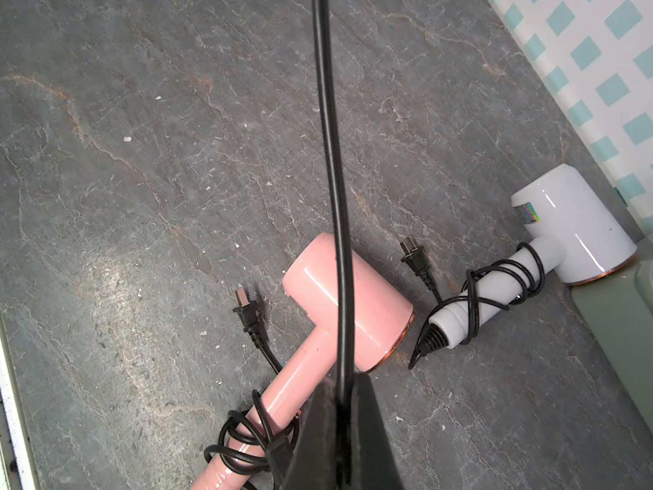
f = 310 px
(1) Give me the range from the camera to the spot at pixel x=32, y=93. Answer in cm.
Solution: It's about 35.6 centimetres away.
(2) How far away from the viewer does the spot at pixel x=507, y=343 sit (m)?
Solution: About 0.346 metres.
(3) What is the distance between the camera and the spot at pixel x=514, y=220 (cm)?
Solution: About 38.0 centimetres.
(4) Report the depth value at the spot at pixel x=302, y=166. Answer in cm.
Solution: That's 36.9 centimetres.
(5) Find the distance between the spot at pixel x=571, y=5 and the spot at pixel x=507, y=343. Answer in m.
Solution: I'd say 0.432 metres.
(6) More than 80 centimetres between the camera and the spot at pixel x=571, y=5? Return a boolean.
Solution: false
